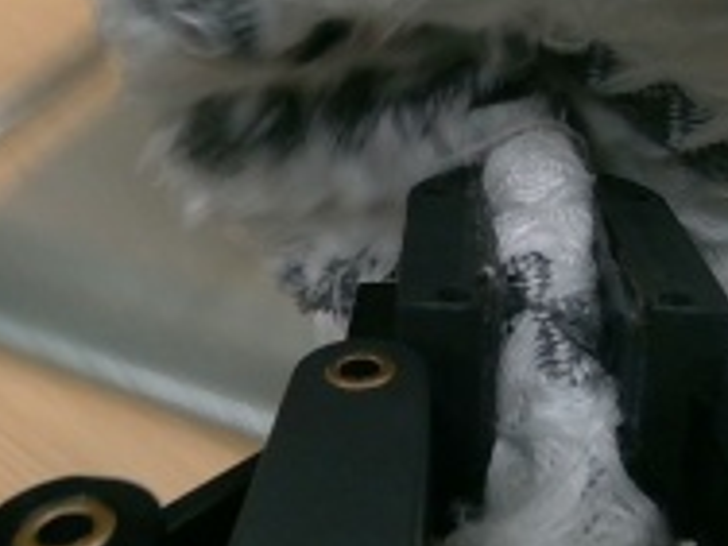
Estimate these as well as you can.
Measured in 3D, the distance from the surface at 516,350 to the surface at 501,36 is 4 cm.
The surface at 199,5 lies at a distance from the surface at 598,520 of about 7 cm.
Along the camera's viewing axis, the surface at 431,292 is 8 cm out.
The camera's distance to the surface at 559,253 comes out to 9 cm.
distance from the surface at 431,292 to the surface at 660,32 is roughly 4 cm
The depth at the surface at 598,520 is 8 cm.
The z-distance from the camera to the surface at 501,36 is 10 cm.
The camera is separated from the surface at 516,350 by 9 cm.
